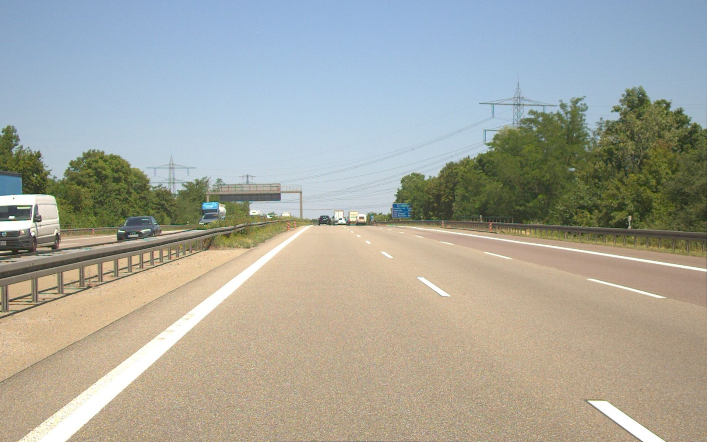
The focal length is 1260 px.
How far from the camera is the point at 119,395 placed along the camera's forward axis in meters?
10.2

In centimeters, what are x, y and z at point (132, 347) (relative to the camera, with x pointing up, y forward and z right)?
(-141, 1370, -237)

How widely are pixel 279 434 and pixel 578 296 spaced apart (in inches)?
563

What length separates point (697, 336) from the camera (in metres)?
15.5

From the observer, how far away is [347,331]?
15509 millimetres

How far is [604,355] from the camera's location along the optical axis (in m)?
13.3

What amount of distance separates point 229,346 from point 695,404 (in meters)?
5.64

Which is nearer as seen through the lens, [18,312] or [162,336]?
[162,336]

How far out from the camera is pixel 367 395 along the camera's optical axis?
409 inches

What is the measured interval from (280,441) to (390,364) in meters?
4.19

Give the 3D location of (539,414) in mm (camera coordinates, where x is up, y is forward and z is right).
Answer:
(-1465, 9406, 1405)

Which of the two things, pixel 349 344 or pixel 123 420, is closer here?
pixel 123 420

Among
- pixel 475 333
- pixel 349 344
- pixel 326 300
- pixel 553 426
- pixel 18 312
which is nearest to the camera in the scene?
pixel 553 426

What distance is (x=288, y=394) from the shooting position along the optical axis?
34.0 ft

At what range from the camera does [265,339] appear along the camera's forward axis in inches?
575

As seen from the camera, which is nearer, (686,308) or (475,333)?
(475,333)

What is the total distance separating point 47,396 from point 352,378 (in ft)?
8.91

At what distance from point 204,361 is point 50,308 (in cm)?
779

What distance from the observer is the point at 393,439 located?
8.32 meters

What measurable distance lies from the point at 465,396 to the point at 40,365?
4345 mm

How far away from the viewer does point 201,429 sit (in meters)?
8.61

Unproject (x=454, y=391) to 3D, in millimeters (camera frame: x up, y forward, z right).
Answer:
(-1452, 10542, 862)

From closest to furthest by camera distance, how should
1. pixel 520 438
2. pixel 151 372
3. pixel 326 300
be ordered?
pixel 520 438, pixel 151 372, pixel 326 300
